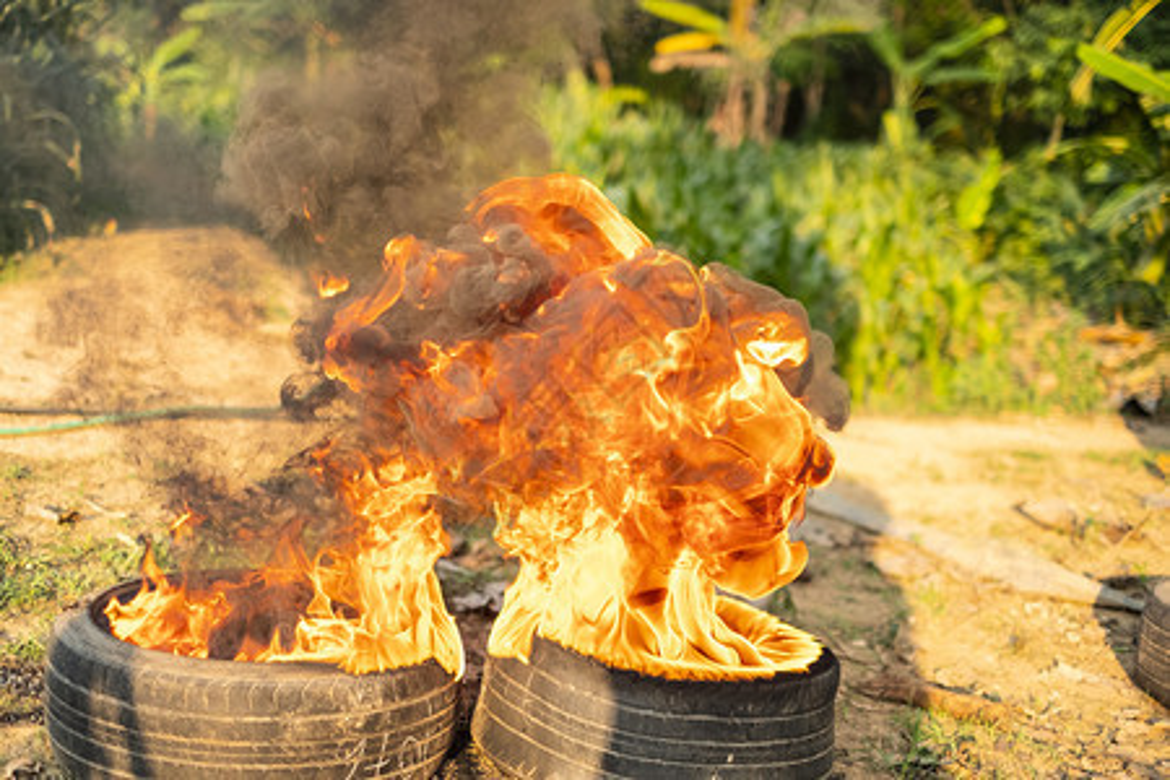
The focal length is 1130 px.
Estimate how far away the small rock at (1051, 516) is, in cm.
690.8
